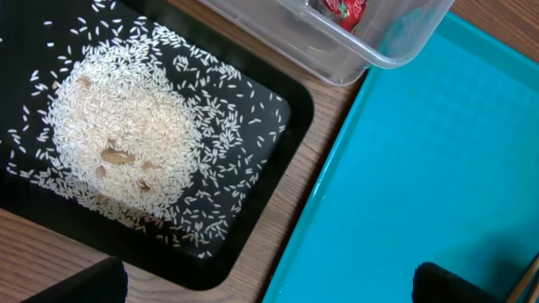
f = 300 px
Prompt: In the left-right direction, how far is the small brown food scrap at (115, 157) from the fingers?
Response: 131 mm left

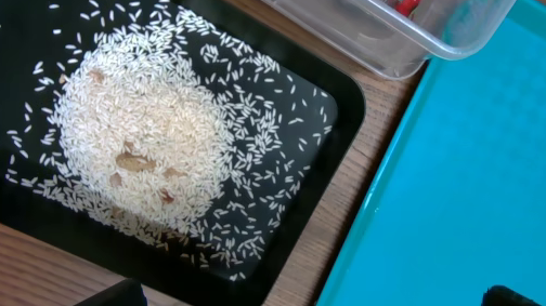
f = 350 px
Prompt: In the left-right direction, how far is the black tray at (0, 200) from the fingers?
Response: 213 mm left

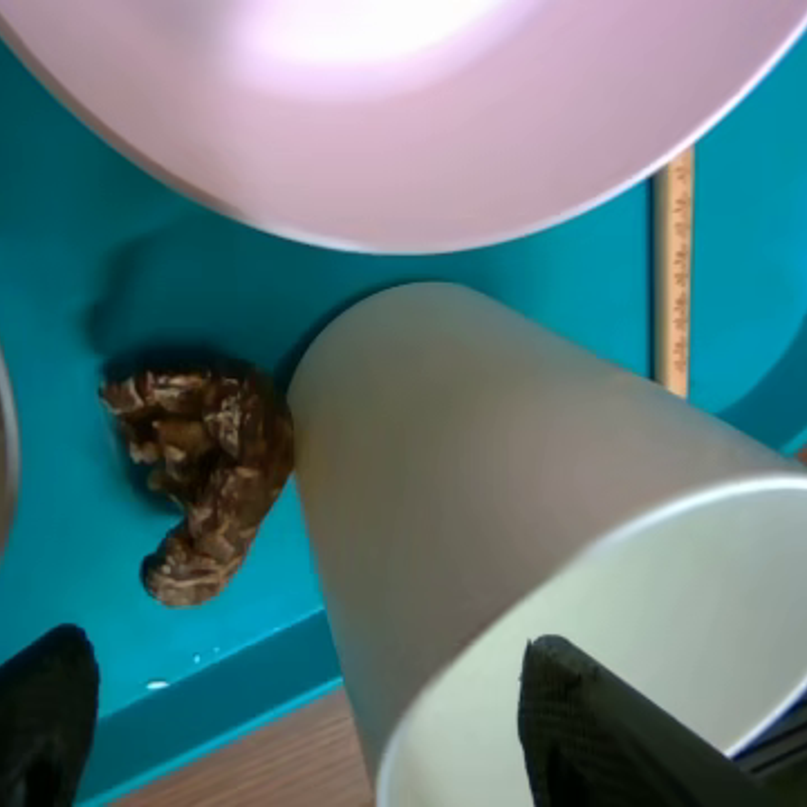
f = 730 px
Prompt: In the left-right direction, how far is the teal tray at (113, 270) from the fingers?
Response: 36 mm left

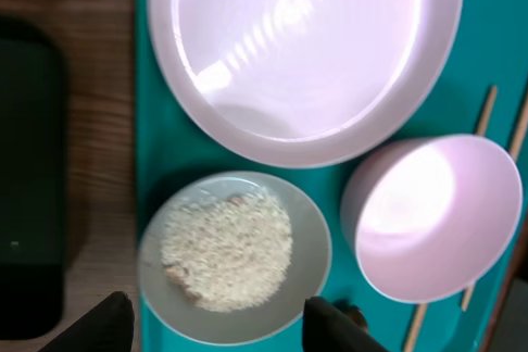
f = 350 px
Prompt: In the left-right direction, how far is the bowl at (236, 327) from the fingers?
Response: 12 mm right

